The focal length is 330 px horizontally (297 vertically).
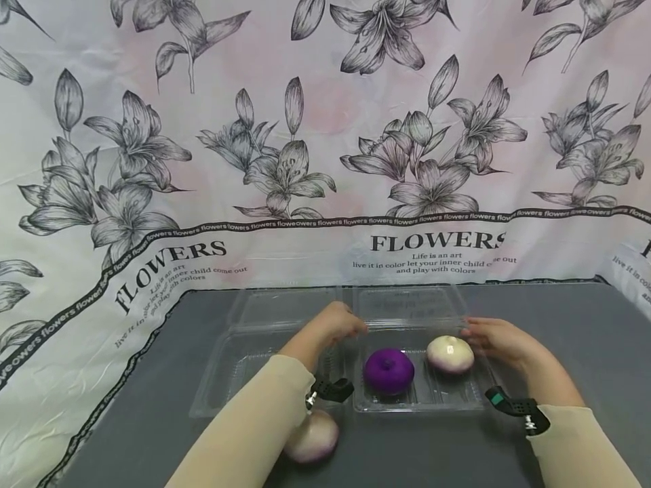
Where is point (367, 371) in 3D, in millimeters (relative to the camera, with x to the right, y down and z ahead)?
(69, 229, 527)

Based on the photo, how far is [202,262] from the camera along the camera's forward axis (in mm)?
782

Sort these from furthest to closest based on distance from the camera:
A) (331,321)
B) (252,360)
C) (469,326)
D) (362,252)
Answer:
(362,252) → (252,360) → (469,326) → (331,321)

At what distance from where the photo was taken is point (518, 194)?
0.630 m

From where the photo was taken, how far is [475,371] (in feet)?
1.830

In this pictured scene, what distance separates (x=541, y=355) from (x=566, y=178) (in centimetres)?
40.0

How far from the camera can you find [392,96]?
22.05 inches

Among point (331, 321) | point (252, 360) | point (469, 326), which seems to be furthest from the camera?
point (252, 360)

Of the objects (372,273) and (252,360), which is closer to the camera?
(252,360)

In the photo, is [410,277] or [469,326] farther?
[410,277]

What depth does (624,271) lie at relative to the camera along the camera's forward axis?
678 mm

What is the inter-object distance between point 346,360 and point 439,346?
16.1 cm

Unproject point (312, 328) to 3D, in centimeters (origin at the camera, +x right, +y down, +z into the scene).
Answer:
(-1.7, 13.4, 47.4)

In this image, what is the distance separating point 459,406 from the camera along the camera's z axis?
0.509 metres

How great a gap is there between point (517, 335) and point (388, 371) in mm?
205

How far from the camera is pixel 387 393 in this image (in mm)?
518

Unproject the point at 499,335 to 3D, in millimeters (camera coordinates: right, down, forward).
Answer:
(270, 158, 487)

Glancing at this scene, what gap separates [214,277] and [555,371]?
2.287 ft

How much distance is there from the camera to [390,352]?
544 mm

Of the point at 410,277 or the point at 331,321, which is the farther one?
the point at 410,277

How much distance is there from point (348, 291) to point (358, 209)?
0.197 meters

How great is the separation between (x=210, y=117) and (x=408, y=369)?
22.74 inches

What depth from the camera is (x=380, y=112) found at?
1.885ft
